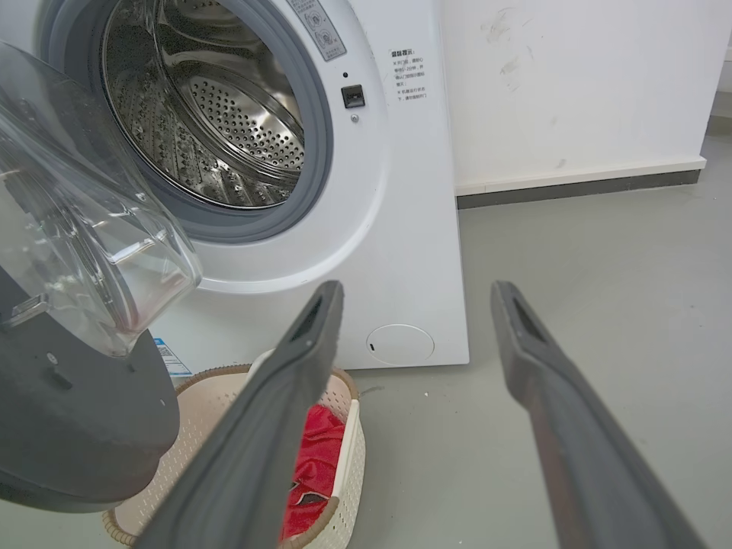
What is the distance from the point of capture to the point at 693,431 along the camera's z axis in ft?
1.617

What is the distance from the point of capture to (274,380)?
3.19 inches

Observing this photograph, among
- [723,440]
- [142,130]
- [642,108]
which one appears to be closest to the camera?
[723,440]

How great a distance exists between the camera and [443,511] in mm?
512

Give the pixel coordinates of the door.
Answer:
[39, 412]

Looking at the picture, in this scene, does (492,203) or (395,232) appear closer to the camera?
(395,232)

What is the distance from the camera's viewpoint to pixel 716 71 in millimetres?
780

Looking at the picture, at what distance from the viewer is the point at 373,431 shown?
2.077ft

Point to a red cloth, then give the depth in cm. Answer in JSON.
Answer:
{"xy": [313, 457], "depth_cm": 52.0}

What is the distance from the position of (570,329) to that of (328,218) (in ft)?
1.677

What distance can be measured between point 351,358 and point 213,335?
0.791 ft

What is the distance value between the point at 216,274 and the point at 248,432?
0.580 meters

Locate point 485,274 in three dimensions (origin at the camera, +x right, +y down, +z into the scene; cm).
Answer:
(28.0, 0.1, 86.7)

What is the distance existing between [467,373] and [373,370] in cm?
17.8

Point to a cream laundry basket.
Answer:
(229,389)

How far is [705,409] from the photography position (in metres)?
0.511

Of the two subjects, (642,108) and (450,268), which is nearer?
(450,268)

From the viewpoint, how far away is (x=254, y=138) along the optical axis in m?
0.865

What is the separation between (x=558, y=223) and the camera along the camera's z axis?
96.1 cm

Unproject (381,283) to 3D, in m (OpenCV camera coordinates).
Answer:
(0.023, 0.013, 0.554)
